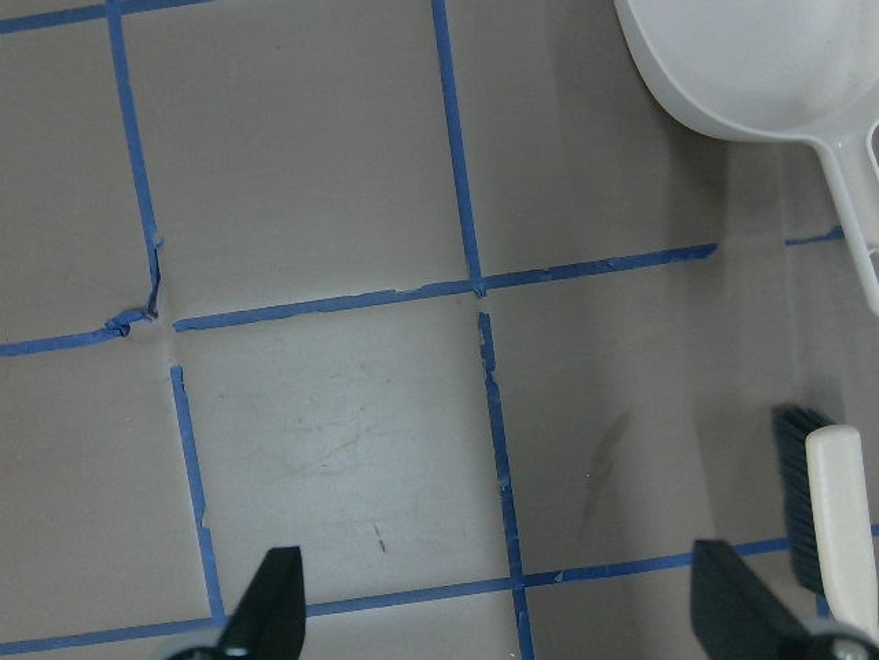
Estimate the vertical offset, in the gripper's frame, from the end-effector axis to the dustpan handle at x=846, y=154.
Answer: Up by 0.143 meters
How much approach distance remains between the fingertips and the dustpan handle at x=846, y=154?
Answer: 0.271 meters
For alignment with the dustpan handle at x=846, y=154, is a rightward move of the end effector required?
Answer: Yes
